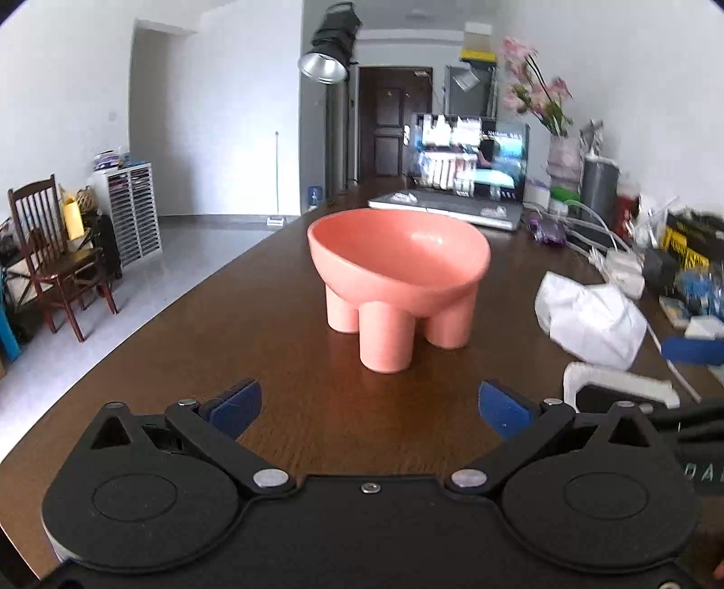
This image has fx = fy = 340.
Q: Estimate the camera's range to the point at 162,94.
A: 2.328 m or so.
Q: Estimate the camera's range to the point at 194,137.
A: 2.562 m or so.
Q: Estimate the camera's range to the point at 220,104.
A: 2.393 m or so.
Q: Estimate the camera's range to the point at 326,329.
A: 0.288 m or so.
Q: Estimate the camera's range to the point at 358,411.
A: 0.206 m or so.
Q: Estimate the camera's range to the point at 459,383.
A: 0.227 m or so.
